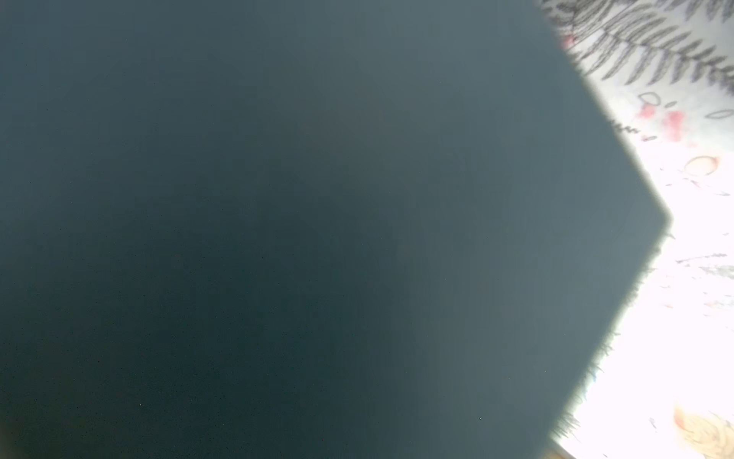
**Would you say pixel (628, 380) sits under 2.4 inches away from the camera? (Y/N)**
N

**From this vantage point, how far off is pixel (569, 32)?**
5.3 inches

**Which sits further from the lens, pixel (411, 371) or pixel (600, 53)?**
pixel (600, 53)

**what depth is pixel (649, 407) at**
5.7 inches

